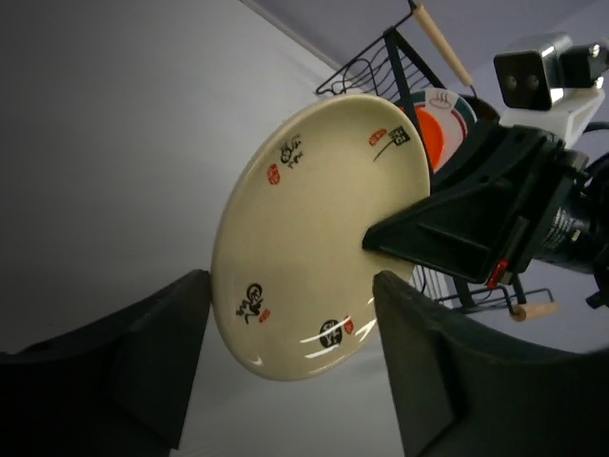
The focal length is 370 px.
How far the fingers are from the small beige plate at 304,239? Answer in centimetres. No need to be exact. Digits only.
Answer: 4
